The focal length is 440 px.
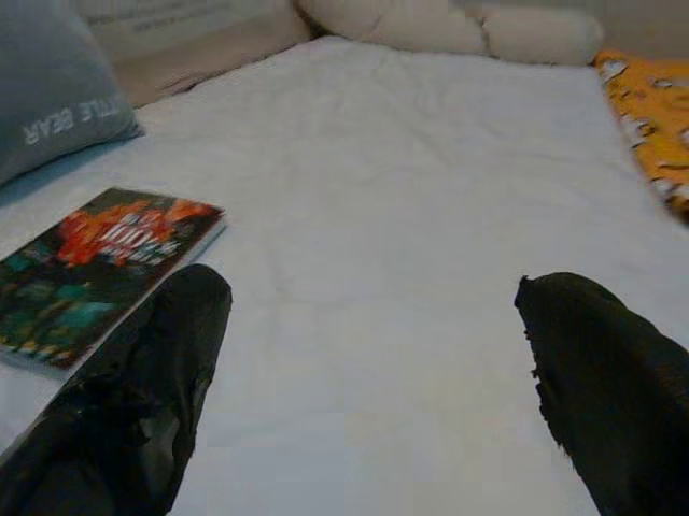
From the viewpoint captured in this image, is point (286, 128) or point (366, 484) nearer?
point (366, 484)

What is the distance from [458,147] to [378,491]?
1.570 ft

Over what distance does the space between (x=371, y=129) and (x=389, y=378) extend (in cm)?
43.6

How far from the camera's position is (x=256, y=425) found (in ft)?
0.92

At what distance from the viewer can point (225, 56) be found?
86.9 cm

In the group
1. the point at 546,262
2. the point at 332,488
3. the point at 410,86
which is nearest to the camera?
the point at 332,488

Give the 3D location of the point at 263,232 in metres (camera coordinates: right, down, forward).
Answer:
(-0.078, -0.018, 0.437)

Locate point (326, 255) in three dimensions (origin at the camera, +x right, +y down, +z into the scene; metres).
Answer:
(-0.014, 0.004, 0.413)

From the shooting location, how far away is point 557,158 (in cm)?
59.4

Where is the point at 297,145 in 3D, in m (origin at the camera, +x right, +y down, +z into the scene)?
(-0.060, -0.144, 0.597)

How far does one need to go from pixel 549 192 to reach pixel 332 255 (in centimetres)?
28.8

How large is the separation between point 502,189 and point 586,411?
0.48m

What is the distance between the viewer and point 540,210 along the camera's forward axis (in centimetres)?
48.8

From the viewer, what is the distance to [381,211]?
0.48 meters

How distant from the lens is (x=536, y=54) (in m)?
0.97

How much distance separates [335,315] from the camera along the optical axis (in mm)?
354

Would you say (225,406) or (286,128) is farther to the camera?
(286,128)

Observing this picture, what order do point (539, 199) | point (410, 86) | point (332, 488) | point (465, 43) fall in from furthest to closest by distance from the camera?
point (465, 43) → point (410, 86) → point (539, 199) → point (332, 488)

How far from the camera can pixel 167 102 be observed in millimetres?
706

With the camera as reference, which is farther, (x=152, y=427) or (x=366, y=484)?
(x=366, y=484)

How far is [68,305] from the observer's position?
0.33 meters

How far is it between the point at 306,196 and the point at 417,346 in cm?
23.3

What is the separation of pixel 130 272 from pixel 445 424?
0.883 feet
